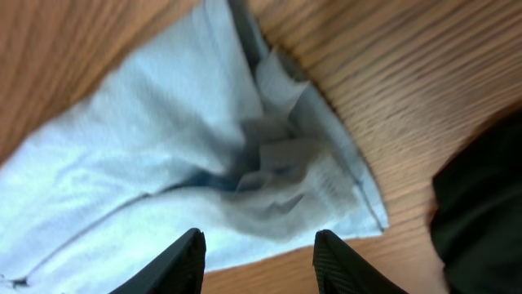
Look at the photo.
[request] What side-to-side motion aligns the claw with the black fabric at pixel 477,184?
A) left 11.0 centimeters B) right 11.0 centimeters
[reply] B)
[request] What's the remaining forward stroke to the black fabric at pixel 477,184?
A) 2.2 centimeters B) 4.1 centimeters
[reply] B)
